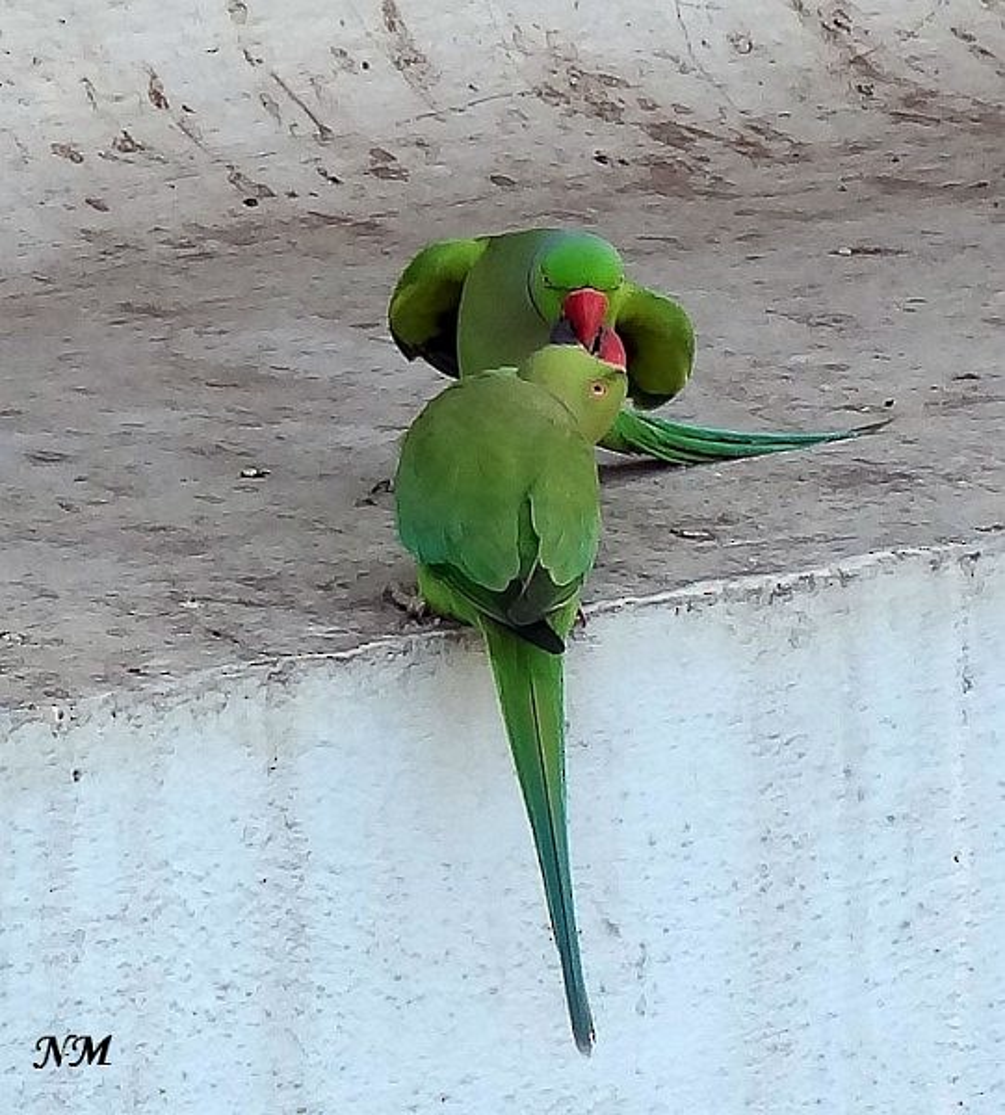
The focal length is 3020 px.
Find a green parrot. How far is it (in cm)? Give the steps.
Pixel: (517, 565)
Opposite edges: (506, 370), (584, 1050)
Span in the image = √((584 - 506)² + (1050 - 370)²) = 684 px
Real span ≈ 30.0 cm
Distance = focal length · real span / span in the image = 3020 · 30.0 / 684 = 132.5 cm
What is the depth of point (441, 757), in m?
1.386
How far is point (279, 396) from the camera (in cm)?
179.7
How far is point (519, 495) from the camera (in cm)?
132.0
